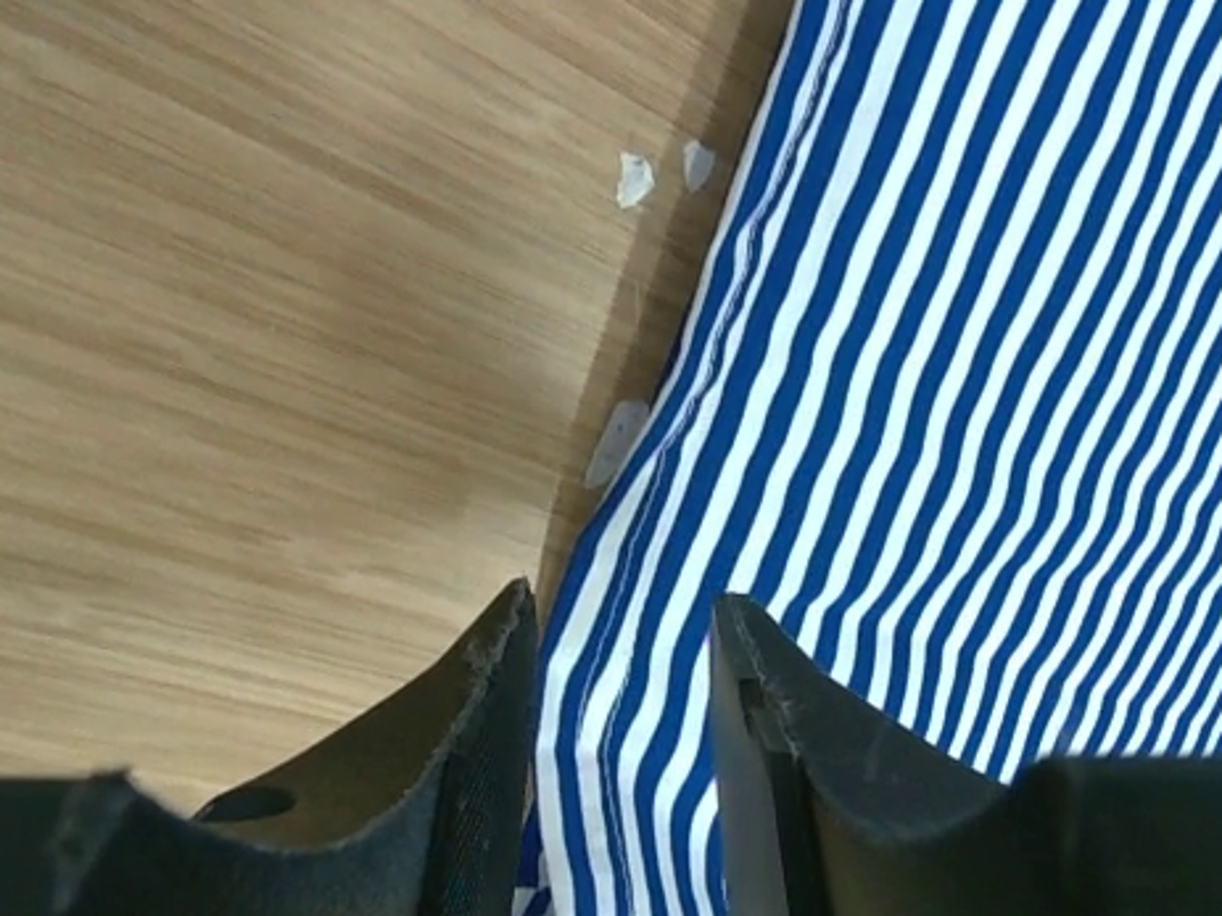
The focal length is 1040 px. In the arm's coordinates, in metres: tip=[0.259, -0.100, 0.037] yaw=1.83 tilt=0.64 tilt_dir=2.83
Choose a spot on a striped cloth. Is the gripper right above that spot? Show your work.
Striped cloth: at (1075, 405)
Going straight down, the gripper lands at: (569, 542)
Error right in the picture ≈ 0.103 m
Error up in the picture ≈ 0.013 m
Picture right, in the arm's axes = (cos(yaw), sin(yaw)) = (cos(1.83), sin(1.83)) = (-0.256, 0.967)
Picture up, in the arm's axes = (-sin(yaw), cos(yaw)) = (-0.967, -0.256)
Move = error right × picture right + error up × picture up = 0.103 × (-0.256, 0.967) + 0.013 × (-0.967, -0.256) = (-0.039, 0.096) m
New position = tip + move = (0.259, -0.100) + (-0.039, 0.096) = (0.220, -0.004) m
Distance to move = √((-0.039)² + 0.096²) = 0.104 m
Lined up (within 0.02 m)? 0.104 ≥ 0.02, so no
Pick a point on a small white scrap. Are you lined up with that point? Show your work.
Small white scrap: at (629, 418)
Going straight down, the gripper lands at: (569, 542)
Error right in the picture ≈ 0.010 m
Error up in the picture ≈ 0.020 m
Picture right, in the arm's axes = (cos(yaw), sin(yaw)) = (cos(1.83), sin(1.83)) = (-0.256, 0.967)
Picture up, in the arm's axes = (-sin(yaw), cos(yaw)) = (-0.967, -0.256)
Move = error right × picture right + error up × picture up = 0.010 × (-0.256, 0.967) + 0.020 × (-0.967, -0.256) = (-0.022, 0.005) m
New position = tip + move = (0.259, -0.100) + (-0.022, 0.005) = (0.237, -0.095) m
Distance to move = √((-0.022)² + 0.005²) = 0.023 m
Lined up (within 0.02 m)? 0.023 ≥ 0.02, so no
